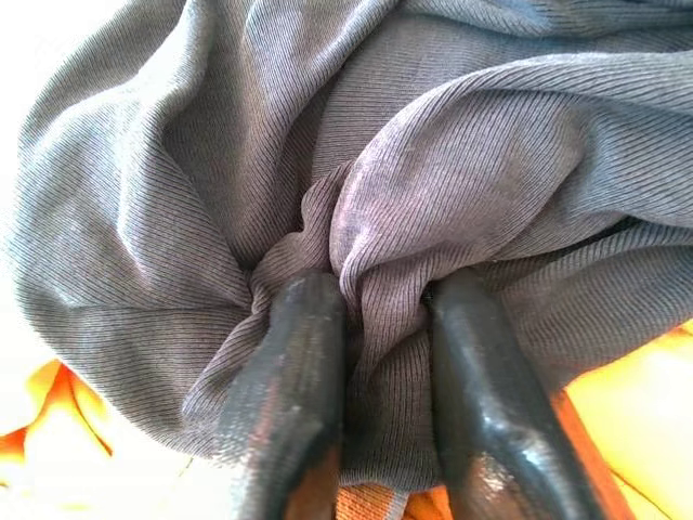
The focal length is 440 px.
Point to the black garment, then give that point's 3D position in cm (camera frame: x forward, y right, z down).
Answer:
(325, 141), at (9.7, -0.5, -2.5)

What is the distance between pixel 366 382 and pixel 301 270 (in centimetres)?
2.5

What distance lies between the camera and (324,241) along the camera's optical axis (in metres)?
0.09

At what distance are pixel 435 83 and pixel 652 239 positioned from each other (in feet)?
0.17

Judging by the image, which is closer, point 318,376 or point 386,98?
point 318,376

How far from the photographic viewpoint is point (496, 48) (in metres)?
0.09

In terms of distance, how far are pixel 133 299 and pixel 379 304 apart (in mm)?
50

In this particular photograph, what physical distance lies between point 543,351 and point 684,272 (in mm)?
30

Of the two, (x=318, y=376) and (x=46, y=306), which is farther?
(x=46, y=306)

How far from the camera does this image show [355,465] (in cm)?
8.0

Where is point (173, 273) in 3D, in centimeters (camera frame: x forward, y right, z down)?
(8.5, -3.4, 0.4)

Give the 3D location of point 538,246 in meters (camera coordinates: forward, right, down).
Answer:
(0.084, 0.037, -0.001)

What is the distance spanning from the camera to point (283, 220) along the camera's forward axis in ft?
0.32

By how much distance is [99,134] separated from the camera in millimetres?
93

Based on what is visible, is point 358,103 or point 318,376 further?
point 358,103

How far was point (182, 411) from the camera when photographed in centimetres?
9.1

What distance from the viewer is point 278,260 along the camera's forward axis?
0.09 m

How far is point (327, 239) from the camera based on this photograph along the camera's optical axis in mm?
88
